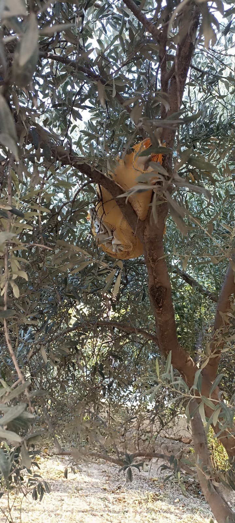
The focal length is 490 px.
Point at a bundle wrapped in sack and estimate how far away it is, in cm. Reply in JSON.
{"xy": [112, 214], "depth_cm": 179.4}
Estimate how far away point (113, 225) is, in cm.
180.9
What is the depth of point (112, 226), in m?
1.814
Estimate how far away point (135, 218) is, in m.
1.708
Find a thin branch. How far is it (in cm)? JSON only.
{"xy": [6, 288], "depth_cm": 108.3}
